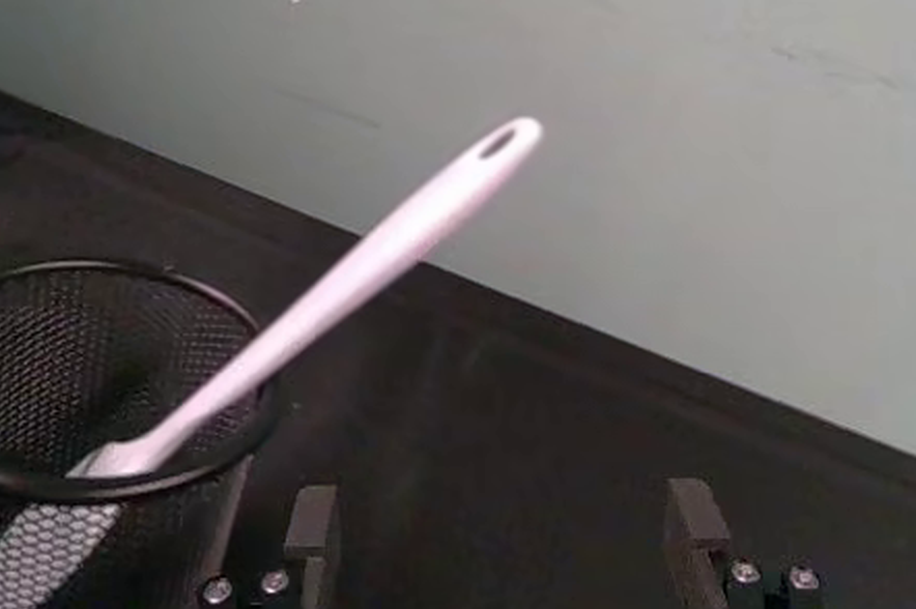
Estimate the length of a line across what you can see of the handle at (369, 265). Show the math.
Actual size ≈ 12.9 cm
Edge pixels: (142, 455), (538, 125)
Size in pixels = √((538 − 142)² + (455 − 125)²) = 515 px
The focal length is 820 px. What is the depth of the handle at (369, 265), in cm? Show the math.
Distance from the camera = focal length × actual size / size in pixels = 820 × 12.9 / 515 = 20.5 cm
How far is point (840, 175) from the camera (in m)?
0.70
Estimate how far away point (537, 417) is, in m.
0.39
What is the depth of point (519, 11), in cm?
71.9
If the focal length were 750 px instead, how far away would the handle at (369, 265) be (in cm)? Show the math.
Distance from the camera = focal length × actual size / size in pixels = 750 × 12.9 / 515 = 18.8 cm
